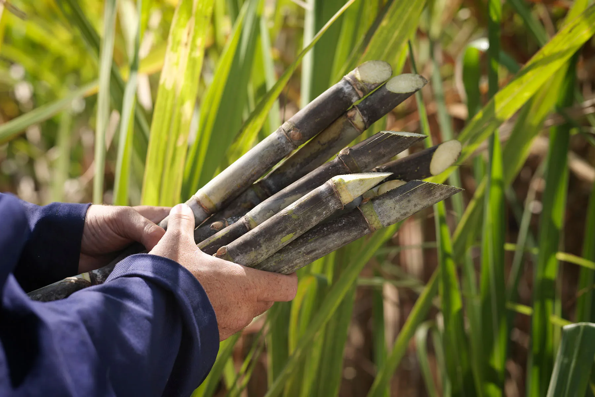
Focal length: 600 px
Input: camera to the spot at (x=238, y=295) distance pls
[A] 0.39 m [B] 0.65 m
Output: B
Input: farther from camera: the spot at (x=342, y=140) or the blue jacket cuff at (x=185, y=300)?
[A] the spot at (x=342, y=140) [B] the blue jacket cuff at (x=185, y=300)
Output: A
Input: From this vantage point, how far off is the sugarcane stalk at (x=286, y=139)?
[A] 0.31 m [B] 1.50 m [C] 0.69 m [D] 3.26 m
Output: C
